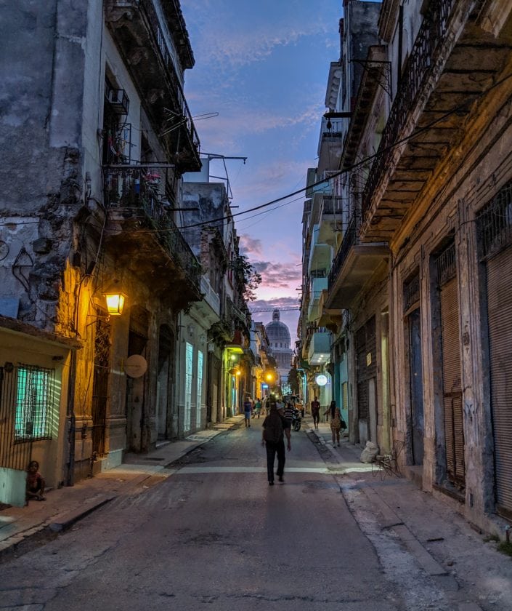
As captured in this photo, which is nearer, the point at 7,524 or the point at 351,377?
the point at 7,524

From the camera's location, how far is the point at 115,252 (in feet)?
45.2

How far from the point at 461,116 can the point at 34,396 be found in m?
8.00

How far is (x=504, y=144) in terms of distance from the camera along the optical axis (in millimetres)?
6820

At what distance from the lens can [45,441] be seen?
10578 millimetres

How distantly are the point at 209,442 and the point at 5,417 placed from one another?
1367cm

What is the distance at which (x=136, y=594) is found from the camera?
504 cm

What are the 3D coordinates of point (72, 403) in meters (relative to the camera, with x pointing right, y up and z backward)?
(-3.47, -1.84, -11.23)

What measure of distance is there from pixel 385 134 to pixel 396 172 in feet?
4.36

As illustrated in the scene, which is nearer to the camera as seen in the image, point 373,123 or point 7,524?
point 7,524

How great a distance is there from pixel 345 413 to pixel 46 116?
67.1 ft

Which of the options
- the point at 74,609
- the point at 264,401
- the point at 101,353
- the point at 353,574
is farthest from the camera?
the point at 264,401

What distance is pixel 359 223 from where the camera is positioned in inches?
579

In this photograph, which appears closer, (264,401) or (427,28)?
(427,28)

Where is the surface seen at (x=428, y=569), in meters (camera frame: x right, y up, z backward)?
(1.69, -2.59, -5.84)

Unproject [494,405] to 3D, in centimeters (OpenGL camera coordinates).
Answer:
(293, -123, -732)

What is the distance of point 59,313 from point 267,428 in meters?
4.70

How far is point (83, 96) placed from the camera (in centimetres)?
1166

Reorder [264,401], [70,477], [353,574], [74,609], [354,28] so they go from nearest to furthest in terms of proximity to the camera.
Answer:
[74,609] < [353,574] < [70,477] < [354,28] < [264,401]

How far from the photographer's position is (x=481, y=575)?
5.52 m

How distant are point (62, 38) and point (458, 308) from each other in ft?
30.0

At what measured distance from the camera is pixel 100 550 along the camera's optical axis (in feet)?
21.6

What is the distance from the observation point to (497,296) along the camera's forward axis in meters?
7.38
